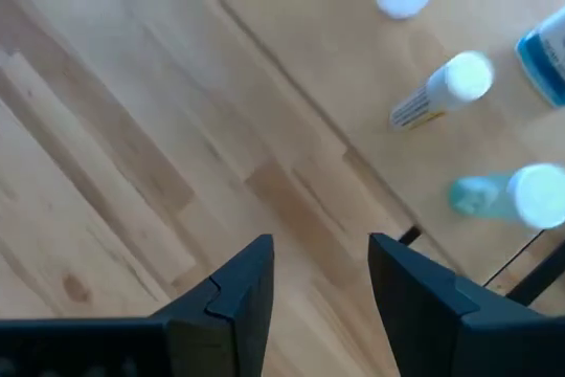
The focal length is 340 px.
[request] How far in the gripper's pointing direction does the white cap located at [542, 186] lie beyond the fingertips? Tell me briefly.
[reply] Roughly 3.5 cm ahead of the tips.
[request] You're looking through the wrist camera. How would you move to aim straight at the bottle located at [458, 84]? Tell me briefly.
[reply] 5.1 cm right and 4.8 cm up, roughly.
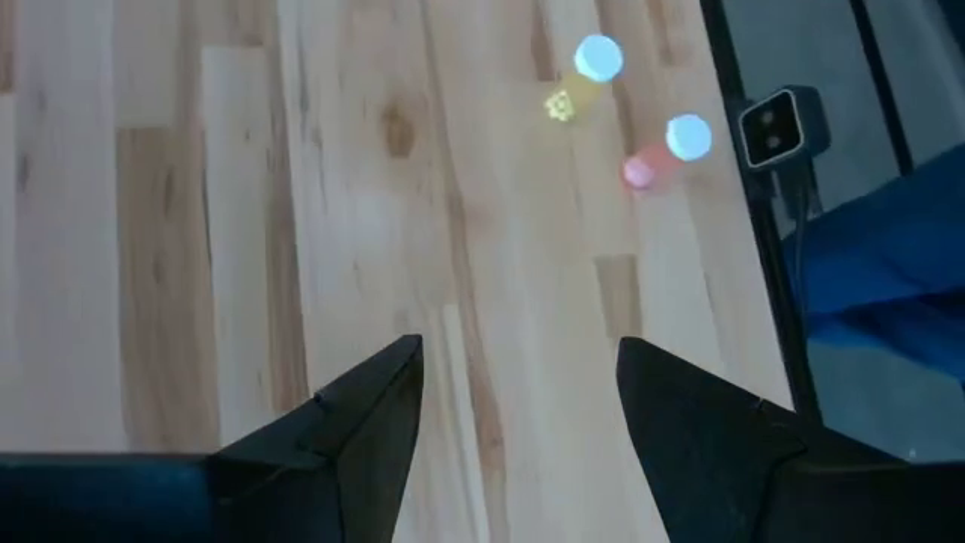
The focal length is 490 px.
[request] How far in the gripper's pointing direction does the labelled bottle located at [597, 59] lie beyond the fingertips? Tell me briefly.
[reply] Roughly 20.7 cm ahead of the tips.
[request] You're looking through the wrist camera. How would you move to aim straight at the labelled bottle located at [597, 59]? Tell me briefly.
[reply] 5.3 cm right and 7.7 cm up, roughly.
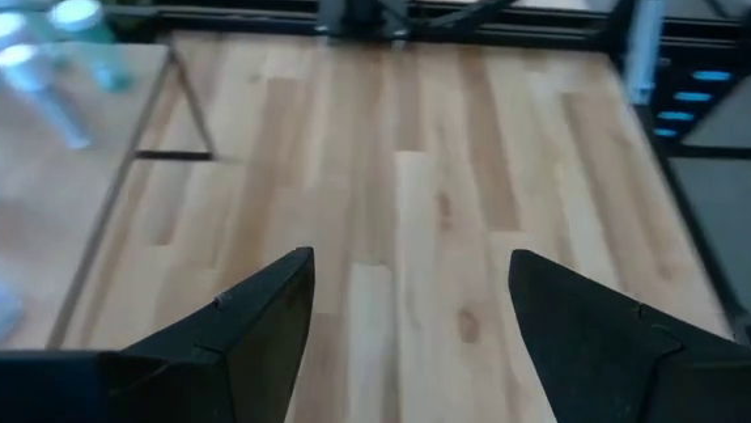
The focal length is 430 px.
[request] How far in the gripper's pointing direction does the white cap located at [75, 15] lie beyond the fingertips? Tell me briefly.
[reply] Roughly 21.0 cm ahead of the tips.
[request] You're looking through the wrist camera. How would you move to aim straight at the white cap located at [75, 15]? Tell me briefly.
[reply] 21.8 cm left and 7.4 cm up, roughly.
